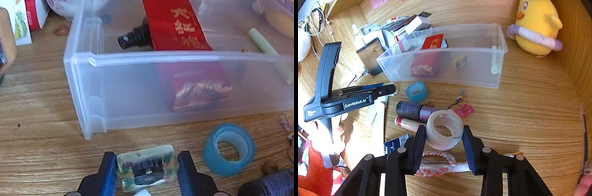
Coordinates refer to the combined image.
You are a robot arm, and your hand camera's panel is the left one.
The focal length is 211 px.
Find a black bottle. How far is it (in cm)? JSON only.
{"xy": [134, 37], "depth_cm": 19.8}
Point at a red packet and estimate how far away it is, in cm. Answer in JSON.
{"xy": [176, 23], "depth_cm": 19.9}
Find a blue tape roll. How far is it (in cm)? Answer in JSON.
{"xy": [228, 148], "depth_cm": 16.3}
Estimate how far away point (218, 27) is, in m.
0.277
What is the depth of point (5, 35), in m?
0.129
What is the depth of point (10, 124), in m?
0.157
